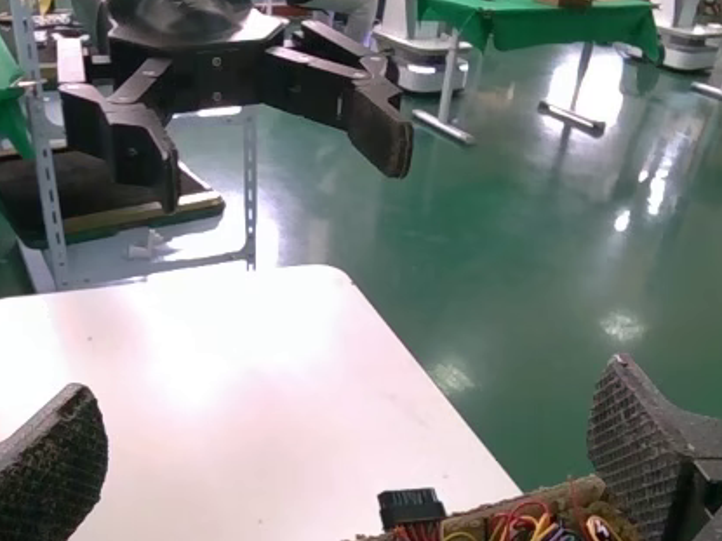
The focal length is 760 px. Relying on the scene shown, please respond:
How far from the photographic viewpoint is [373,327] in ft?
3.72

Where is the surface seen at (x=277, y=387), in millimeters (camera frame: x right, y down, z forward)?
(-110, 153, 977)

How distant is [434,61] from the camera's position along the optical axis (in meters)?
4.40

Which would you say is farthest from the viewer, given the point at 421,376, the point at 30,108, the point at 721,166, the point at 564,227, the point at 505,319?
the point at 721,166

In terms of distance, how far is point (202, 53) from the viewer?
1.085 feet

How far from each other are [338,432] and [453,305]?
1.79m

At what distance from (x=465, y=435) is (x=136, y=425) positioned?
0.40 m

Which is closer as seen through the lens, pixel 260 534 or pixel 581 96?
pixel 260 534

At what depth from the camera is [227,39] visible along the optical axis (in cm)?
34.0

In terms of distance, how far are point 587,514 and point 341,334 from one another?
665 mm

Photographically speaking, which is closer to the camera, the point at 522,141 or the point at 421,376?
the point at 421,376

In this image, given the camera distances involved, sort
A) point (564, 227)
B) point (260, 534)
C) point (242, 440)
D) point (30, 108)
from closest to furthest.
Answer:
point (260, 534), point (242, 440), point (30, 108), point (564, 227)

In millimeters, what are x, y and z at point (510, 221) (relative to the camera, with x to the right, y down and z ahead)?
(623, -199, 3302)

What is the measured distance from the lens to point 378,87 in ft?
1.09

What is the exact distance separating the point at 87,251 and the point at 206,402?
3.280 ft

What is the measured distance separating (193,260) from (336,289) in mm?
756

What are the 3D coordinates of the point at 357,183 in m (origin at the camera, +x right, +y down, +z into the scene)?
(-0.024, -0.389, 3.508)

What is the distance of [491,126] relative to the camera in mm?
4372

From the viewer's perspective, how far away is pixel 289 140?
3944 mm

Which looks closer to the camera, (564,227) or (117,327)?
(117,327)

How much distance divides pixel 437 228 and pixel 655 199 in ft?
3.86

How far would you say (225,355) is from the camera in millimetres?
1029

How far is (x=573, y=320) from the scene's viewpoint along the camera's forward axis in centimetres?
266.0
